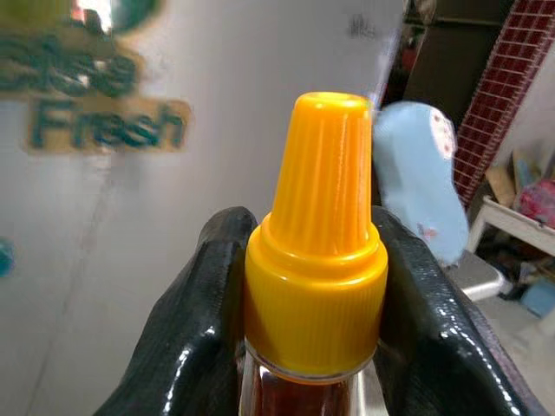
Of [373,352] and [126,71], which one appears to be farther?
[126,71]

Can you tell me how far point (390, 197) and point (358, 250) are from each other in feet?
2.947

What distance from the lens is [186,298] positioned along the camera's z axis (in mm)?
62

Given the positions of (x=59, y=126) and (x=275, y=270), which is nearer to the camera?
(x=275, y=270)

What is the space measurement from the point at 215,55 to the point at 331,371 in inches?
10.84

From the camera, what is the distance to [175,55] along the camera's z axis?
27.2 centimetres

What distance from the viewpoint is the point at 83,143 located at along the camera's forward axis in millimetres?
265

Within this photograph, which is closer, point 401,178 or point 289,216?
point 289,216

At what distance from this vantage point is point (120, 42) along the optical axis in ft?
0.812

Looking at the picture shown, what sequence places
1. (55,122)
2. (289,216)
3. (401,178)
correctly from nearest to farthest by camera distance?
(289,216) → (55,122) → (401,178)

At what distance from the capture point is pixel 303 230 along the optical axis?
0.064 meters

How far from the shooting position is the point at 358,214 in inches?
2.53

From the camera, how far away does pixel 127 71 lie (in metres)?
0.258

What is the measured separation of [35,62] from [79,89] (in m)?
0.028

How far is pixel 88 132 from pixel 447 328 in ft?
0.907

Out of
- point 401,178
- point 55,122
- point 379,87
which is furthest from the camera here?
point 401,178

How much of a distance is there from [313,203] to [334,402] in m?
0.043

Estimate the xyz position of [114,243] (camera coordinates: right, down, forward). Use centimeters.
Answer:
(-14.8, 3.7, 31.8)

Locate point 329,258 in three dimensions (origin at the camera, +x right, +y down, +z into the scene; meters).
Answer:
(0.009, 0.010, 0.063)

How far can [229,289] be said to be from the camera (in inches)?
2.57

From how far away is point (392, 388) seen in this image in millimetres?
68

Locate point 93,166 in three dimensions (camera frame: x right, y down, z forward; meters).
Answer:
(-0.146, -0.028, 0.277)

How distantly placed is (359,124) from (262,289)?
36mm
